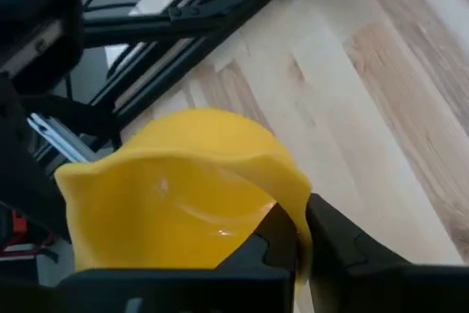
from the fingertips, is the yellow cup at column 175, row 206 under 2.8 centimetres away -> No.
